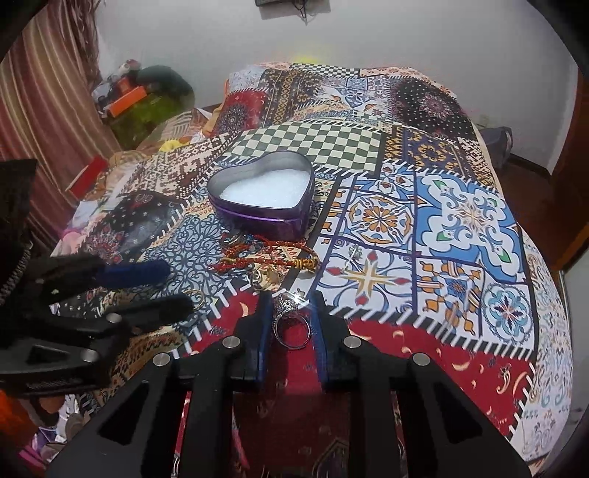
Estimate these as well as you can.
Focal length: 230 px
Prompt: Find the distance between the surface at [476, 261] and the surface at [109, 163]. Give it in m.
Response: 1.279 m

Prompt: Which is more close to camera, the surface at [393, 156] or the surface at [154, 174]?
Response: the surface at [393, 156]

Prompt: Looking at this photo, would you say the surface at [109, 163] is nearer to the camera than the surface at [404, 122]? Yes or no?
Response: no

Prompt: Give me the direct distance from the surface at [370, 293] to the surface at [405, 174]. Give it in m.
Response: 0.164 m

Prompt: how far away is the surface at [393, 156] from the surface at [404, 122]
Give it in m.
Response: 0.318 m

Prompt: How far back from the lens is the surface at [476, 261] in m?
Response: 0.142 m

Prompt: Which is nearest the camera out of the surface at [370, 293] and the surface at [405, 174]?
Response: the surface at [370, 293]

